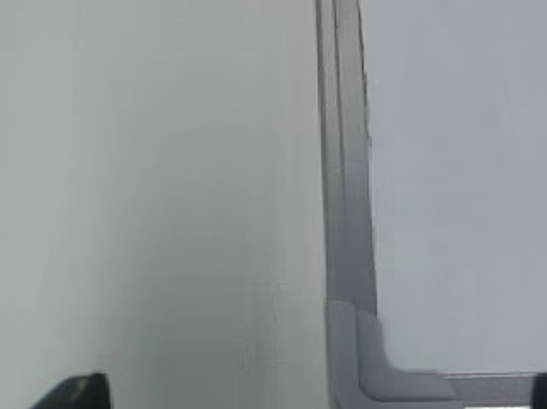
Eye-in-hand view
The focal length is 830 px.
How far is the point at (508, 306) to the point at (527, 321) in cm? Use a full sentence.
The vector from the point at (508, 306) to the point at (527, 321) has a length of 0.9 centimeters.
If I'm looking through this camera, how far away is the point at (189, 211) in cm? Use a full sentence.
The camera is separated from the point at (189, 211) by 34.1 centimeters.
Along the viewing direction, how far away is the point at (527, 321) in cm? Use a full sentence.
The distance between the lens and the point at (527, 321) is 31.1 centimeters.
